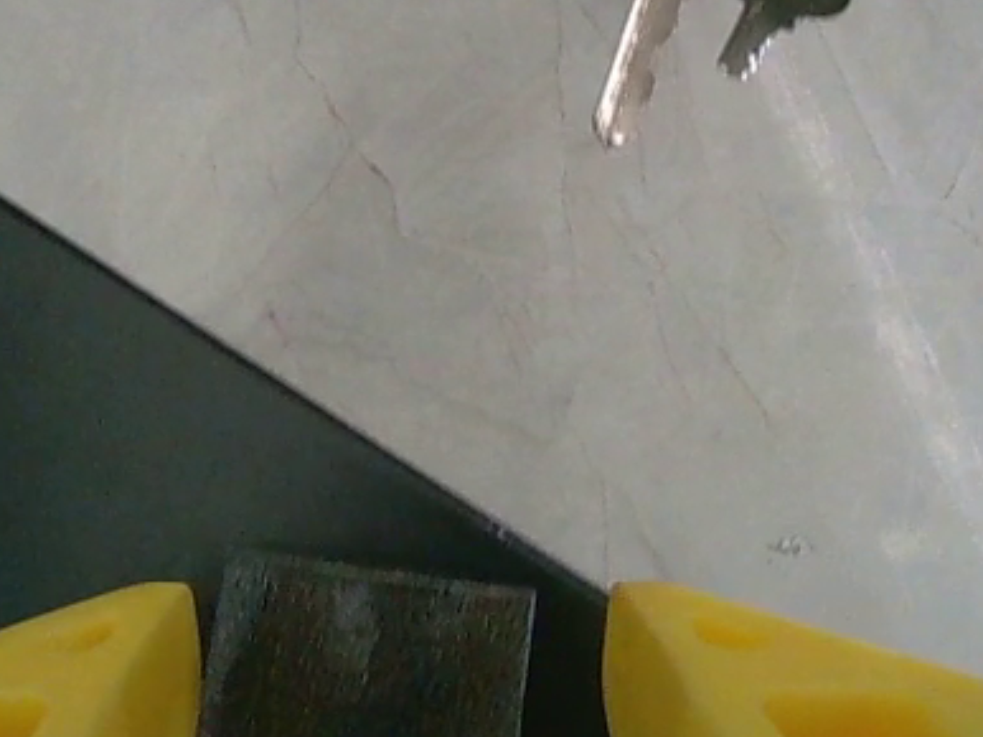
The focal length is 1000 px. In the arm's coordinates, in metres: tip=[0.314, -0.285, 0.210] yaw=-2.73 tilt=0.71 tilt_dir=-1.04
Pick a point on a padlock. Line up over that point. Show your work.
Padlock: at (359, 717)
Where the gripper would land: (406, 633)
Offset right in the image ≈ -0.005 m
Offset up in the image ≈ -0.007 m
Image right, in the arm's axes = (cos(yaw), sin(yaw)) = (cos(-2.73), sin(-2.73)) = (-0.916, -0.400)
Image up, in the arm's axes = (-sin(yaw), cos(yaw)) = (0.400, -0.916)
Move = offset right * image right + offset up * image up = -0.005 * (-0.916, -0.400) + (-0.007) * (0.400, -0.916) = (0.002, 0.008) m
Target = tip + move = (0.314, -0.285) + (0.002, 0.008) = (0.316, -0.277) m
Length of the move = sqrt(0.002^2 + 0.008^2) = 0.008 m
Lined up before the move (within 0.02 m)? 0.008 < 0.02, so yes
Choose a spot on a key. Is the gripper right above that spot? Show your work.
Key: at (638, 26)
Where the gripper would land: (406, 633)
Offset right in the image ≈ 0.024 m
Offset up in the image ≈ 0.058 m
Image right, in the arm's axes = (cos(yaw), sin(yaw)) = (cos(-2.73), sin(-2.73)) = (-0.916, -0.400)
Image up, in the arm's axes = (-sin(yaw), cos(yaw)) = (0.400, -0.916)
Move = offset right * image right + offset up * image up = 0.024 * (-0.916, -0.400) + 0.058 * (0.400, -0.916) = (0.001, -0.063) m
Target = tip + move = (0.314, -0.285) + (0.001, -0.063) = (0.315, -0.348) m
Length of the move = sqrt(0.001^2 + (-0.063)^2) = 0.063 m
Lined up (within 0.02 m)? 0.063 >= 0.02, so no
